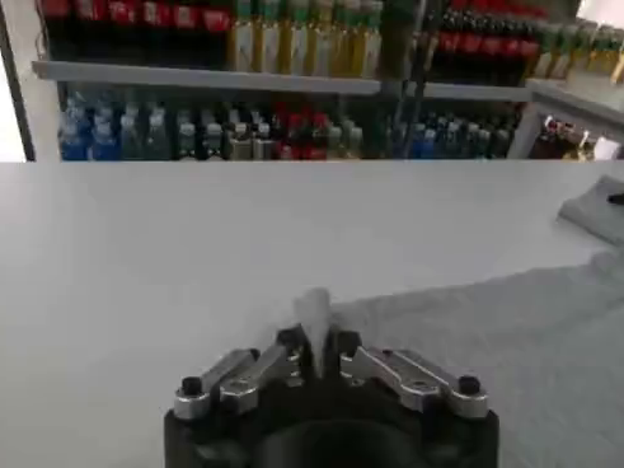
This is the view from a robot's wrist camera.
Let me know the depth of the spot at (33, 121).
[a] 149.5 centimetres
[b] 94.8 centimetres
[b]
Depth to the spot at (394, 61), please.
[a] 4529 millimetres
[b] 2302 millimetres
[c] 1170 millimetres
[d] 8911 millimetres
[c]
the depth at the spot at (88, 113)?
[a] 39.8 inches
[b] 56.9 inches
[a]
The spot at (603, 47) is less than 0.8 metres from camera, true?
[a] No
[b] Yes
[a]
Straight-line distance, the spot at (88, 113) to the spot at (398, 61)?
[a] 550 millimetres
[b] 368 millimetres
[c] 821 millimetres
[c]
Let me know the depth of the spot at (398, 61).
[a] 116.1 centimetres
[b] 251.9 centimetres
[a]
